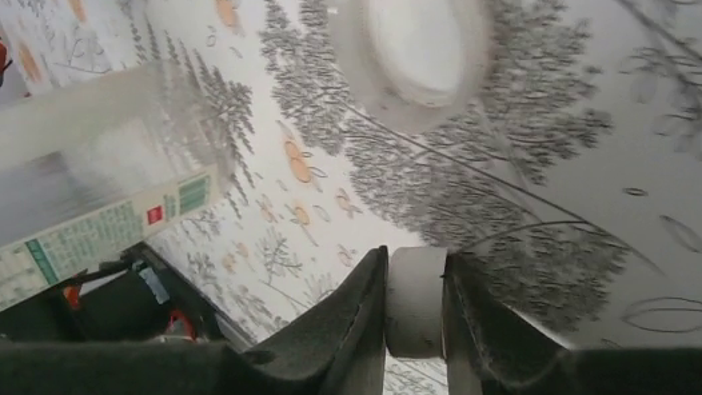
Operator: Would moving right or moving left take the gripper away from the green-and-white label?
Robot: right
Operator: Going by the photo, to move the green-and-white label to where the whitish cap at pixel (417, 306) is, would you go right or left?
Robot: right
